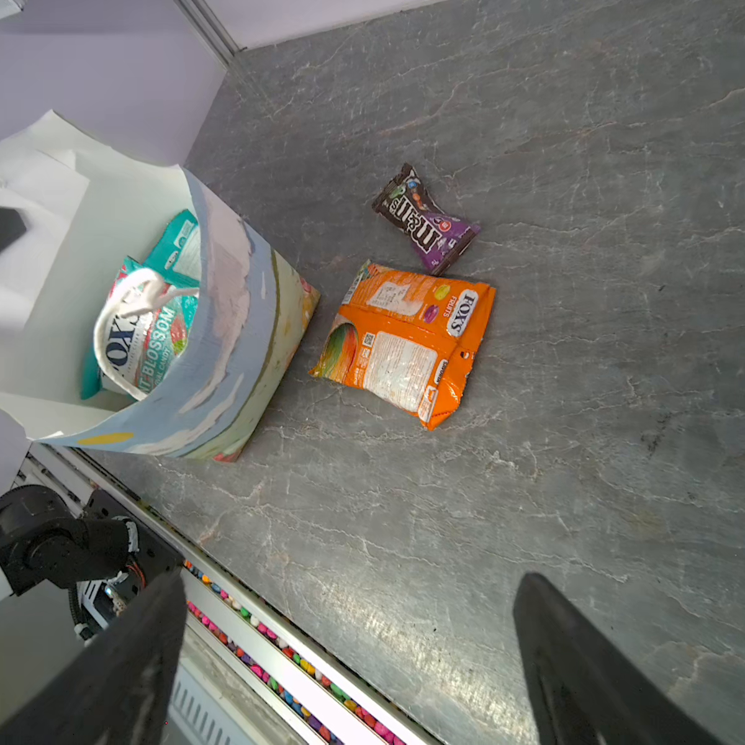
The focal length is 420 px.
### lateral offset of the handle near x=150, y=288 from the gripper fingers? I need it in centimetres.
Close to 16.3 centimetres left.

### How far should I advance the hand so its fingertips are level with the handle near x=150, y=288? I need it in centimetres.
Roughly 26.9 centimetres ahead of the tips.

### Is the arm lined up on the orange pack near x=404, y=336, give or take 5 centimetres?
No

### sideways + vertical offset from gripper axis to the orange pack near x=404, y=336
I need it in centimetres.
You'd move 5.1 centimetres right and 6.3 centimetres down.

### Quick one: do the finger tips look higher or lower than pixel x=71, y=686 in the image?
The finger tips are higher in the image.

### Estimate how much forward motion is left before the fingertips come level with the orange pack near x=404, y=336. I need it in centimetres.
Roughly 29.1 centimetres ahead of the tips.

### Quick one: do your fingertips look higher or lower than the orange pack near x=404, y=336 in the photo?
In the photo, the fingertips appear lower than the orange pack near x=404, y=336.

